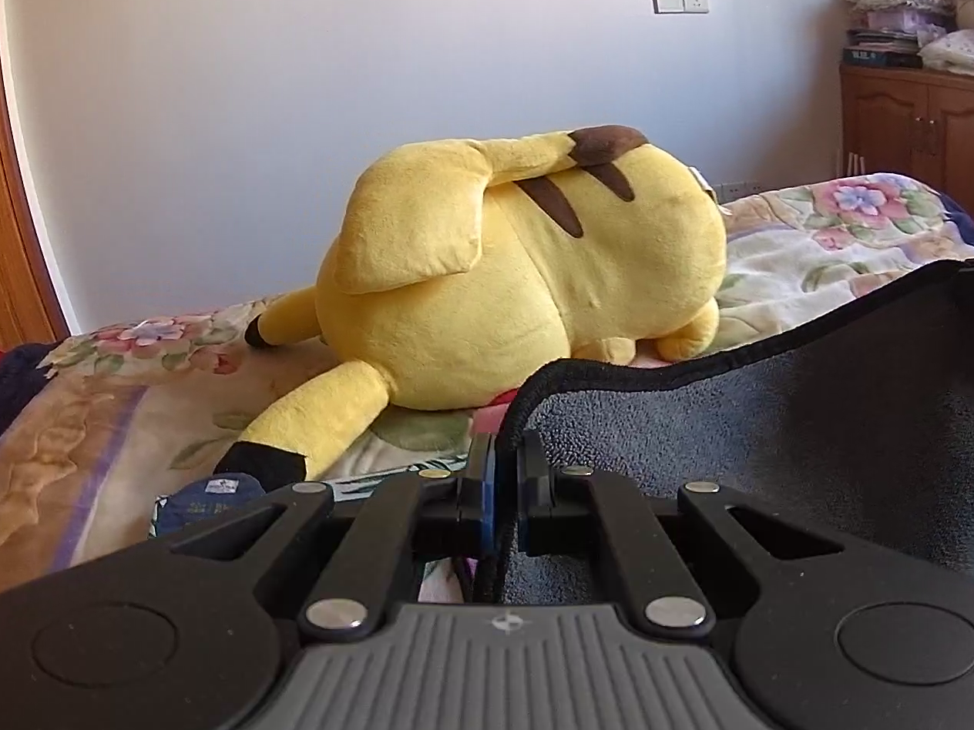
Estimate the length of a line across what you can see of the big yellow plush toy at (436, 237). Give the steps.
Actual span: about 22.0 cm
Edge pixels: (407, 145), (489, 402)
Span in pixels = sqrt((489 - 407)^2 + (402 - 145)^2) = 270 px
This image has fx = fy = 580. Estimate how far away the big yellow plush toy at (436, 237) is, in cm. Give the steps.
Distance from the camera = focal length * actual span / span in pixels = 580 * 22.0 / 270 = 47.3 cm
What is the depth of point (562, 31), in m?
1.325
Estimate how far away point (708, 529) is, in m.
0.079
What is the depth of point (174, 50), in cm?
114.4
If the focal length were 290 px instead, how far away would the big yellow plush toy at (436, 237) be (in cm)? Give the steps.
Distance from the camera = focal length * actual span / span in pixels = 290 * 22.0 / 270 = 23.6 cm
